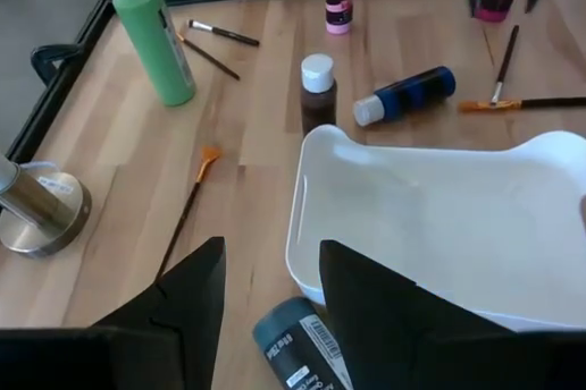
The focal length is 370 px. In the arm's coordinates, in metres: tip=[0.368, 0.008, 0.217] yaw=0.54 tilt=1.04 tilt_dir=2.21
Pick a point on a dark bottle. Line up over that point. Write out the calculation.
Dark bottle: at (299, 344)
Spot straight below the gripper: (299, 375)
Offset right in the picture ~ 0.002 m
Offset up in the picture ~ 0.019 m
Picture right, in the arm's axes = (cos(yaw), sin(yaw)) = (cos(0.54), sin(0.54)) = (0.858, 0.514)
Picture up, in the arm's axes = (-sin(yaw), cos(yaw)) = (-0.514, 0.858)
Move = offset right * picture right + offset up * picture up = 0.002 * (0.858, 0.514) + 0.019 * (-0.514, 0.858) = (-0.008, 0.017) m
Target = tip + move = (0.368, 0.008) + (-0.008, 0.017) = (0.360, 0.025) m
Length of the move = sqrt((-0.008)**2 + 0.017**2) = 0.019 m
Lined up before the move (within 0.02 m)? 0.019 < 0.02, so yes
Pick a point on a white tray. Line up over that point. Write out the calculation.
White tray: at (418, 209)
Spot straight below the gripper: (299, 375)
Offset right in the picture ~ 0.115 m
Offset up in the picture ~ 0.134 m
Picture right, in the arm's axes = (cos(yaw), sin(yaw)) = (cos(0.54), sin(0.54)) = (0.858, 0.514)
Picture up, in the arm's axes = (-sin(yaw), cos(yaw)) = (-0.514, 0.858)
Move = offset right * picture right + offset up * picture up = 0.115 * (0.858, 0.514) + 0.134 * (-0.514, 0.858) = (0.030, 0.174) m
Target = tip + move = (0.368, 0.008) + (0.030, 0.174) = (0.398, 0.182) m
Length of the move = sqrt(0.030**2 + 0.174**2) = 0.177 m
Lined up before the move (within 0.02 m)? 0.177 >= 0.02, so no
